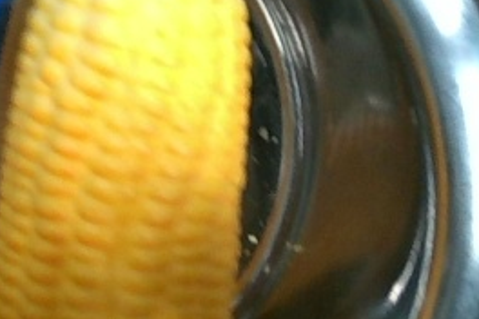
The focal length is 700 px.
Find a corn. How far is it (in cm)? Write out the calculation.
Location: (120, 198)
Endpoints: (0, 159), (246, 175)
Size in pixels = √((246 − 0)² + (175 − 159)²) = 247 px
True size ≈ 5.2 cm
Depth = focal length × true size ÷ size in pixels = 700 × 5.2 ÷ 247 = 14.7 cm
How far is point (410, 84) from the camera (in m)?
0.156
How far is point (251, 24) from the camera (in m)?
0.196
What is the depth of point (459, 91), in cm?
14.7
